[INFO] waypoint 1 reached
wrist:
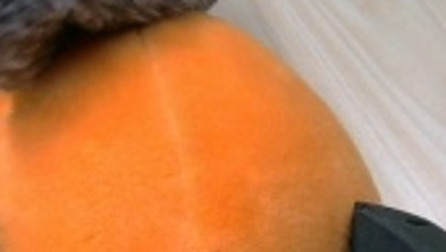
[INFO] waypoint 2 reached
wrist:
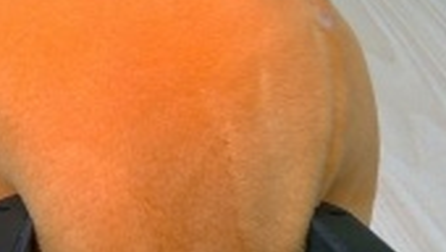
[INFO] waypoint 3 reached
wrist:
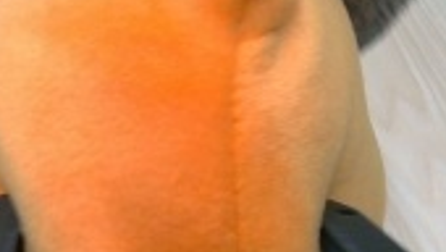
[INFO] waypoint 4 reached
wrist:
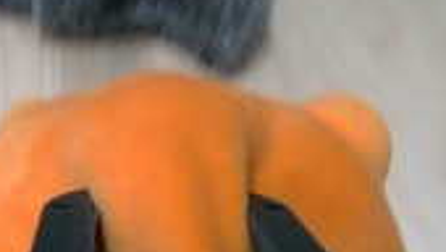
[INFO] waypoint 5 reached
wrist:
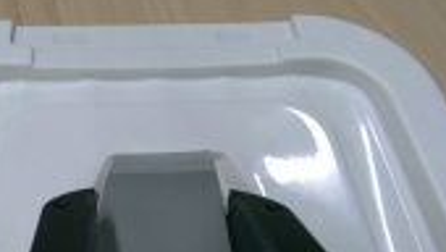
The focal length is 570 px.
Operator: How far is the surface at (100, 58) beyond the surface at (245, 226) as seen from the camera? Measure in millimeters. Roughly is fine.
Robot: 93 millimeters
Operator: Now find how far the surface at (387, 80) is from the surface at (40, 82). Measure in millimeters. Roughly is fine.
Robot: 111 millimeters
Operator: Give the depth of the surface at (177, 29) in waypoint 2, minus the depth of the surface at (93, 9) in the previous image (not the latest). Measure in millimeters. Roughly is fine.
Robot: -195 millimeters
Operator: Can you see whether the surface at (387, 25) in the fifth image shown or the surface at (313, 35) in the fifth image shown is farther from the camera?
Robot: the surface at (387, 25) in the fifth image shown
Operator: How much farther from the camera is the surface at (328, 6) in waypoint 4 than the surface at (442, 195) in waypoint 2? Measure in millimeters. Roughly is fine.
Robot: 111 millimeters
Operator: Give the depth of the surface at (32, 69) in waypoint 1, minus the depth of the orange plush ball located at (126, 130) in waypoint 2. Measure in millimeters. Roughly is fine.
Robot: 25 millimeters
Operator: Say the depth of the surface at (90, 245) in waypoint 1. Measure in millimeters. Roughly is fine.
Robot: 81 millimeters
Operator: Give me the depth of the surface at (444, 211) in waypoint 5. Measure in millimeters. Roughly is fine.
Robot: 161 millimeters
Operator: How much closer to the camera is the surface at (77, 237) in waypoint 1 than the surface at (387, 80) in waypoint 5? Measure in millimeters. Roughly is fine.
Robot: 116 millimeters
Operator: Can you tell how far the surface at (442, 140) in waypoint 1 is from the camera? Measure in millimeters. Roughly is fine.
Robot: 247 millimeters
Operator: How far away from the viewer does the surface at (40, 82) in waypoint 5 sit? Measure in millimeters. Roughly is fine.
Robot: 180 millimeters
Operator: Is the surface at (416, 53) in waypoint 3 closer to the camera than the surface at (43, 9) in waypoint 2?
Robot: no
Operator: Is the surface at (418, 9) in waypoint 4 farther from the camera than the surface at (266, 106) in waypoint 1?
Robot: yes
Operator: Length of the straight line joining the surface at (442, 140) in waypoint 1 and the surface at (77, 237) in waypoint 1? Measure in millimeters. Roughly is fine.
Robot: 196 millimeters
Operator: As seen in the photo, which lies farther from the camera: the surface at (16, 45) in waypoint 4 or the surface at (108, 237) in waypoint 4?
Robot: the surface at (16, 45) in waypoint 4
